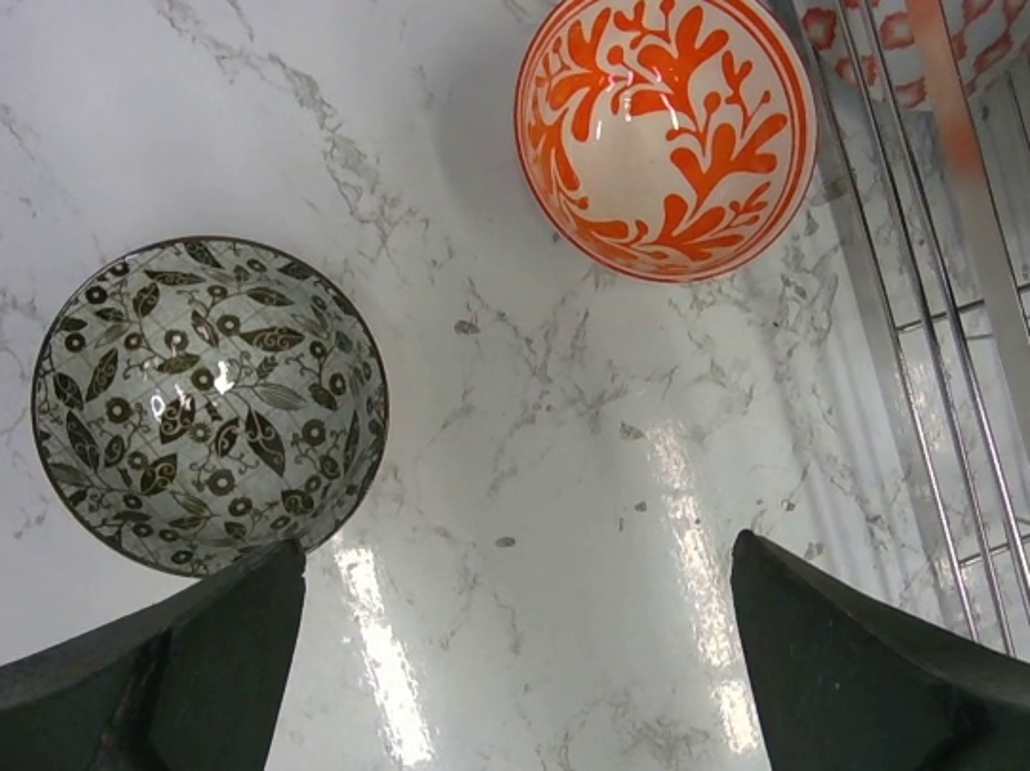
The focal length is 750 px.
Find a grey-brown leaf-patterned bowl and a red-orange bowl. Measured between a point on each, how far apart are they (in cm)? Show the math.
Grey-brown leaf-patterned bowl: pixel (209, 401), depth ~ 29.7 cm
Red-orange bowl: pixel (666, 133), depth ~ 31.4 cm
Difference across the image ~ 21.8 cm
Depth difference = 31.4 - 29.7 = 1.7 cm
Total distance = sqrt(difference across the image**2 + depth difference**2) = sqrt(21.8**2 + 1.7**2) = 21.9 cm
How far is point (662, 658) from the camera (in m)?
0.338
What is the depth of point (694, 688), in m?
0.341
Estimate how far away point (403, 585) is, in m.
0.321
